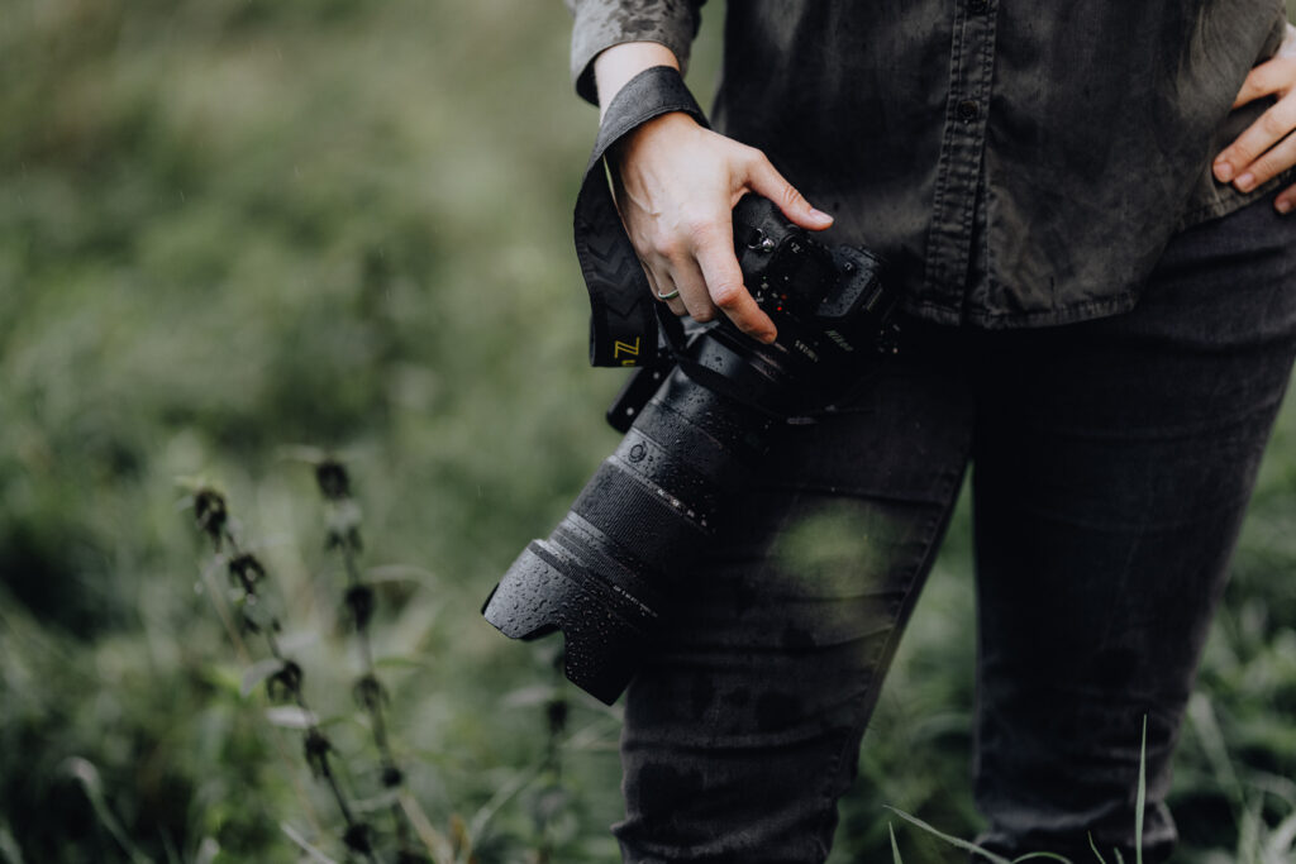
Prompt: Is the camera more distant from the camera than 1 m?
Response: no

Prompt: I'd like the distance from the camera to the spot at (1186,418). No need to be exact.
Response: Maybe 0.76 m.

Prompt: So is the spot at (1016,28) further from the camera than 0.47 m, would you say?
Response: yes

Prompt: What depth does the camera see the spot at (923,433) at? No need to be exact.
Response: Roughly 0.76 m from the viewpoint.

